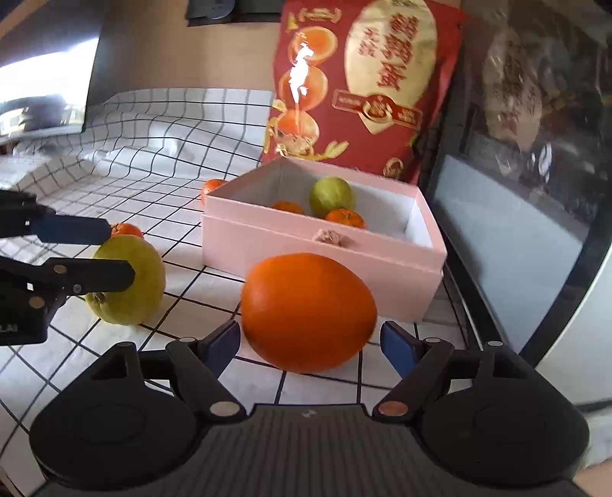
How far are the red bag at pixel (362, 73) and the large orange at pixel (309, 313) from each other? Use mm. about 329 mm
How far are the green guava at pixel (330, 194) and the yellow-green fruit at pixel (130, 306) from each other? Use mm. about 247 mm
For the large orange at pixel (309, 313), is its width over 53 mm? Answer yes or no. yes
How far off is the red bag from whoever took this picture? Use mm. about 311 mm
